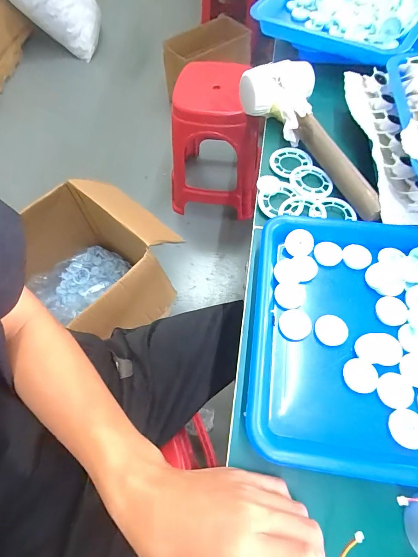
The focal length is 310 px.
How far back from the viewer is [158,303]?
31.29 inches

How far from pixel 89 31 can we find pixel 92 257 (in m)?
1.543

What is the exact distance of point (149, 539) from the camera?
0.214 meters

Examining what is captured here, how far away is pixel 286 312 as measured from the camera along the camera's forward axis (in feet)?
1.088

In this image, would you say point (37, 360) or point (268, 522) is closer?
point (268, 522)

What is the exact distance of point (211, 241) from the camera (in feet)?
4.665

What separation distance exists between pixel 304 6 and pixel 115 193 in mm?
642

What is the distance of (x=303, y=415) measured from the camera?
11.50 inches

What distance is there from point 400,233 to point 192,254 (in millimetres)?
943

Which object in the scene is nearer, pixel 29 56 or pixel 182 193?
pixel 182 193

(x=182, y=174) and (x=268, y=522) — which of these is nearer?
(x=268, y=522)

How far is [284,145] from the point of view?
0.445 meters

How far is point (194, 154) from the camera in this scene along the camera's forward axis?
1.457 meters

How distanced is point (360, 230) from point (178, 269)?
90.3 cm

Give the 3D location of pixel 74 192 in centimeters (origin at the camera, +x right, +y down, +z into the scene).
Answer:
(-38.2, -24.5, 88.4)

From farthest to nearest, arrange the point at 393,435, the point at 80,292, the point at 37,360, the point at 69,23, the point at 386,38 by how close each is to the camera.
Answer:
the point at 69,23 → the point at 80,292 → the point at 386,38 → the point at 37,360 → the point at 393,435

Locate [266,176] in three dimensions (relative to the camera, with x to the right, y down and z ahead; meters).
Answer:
(0.077, -0.137, 0.419)

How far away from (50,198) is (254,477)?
0.926 m

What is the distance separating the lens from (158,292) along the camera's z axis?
788mm

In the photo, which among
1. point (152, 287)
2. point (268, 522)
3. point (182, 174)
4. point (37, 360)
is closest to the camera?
point (268, 522)

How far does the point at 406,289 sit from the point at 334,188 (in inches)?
6.24

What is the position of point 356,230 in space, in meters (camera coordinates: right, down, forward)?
(0.170, -0.056, 0.360)

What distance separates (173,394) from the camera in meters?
0.529
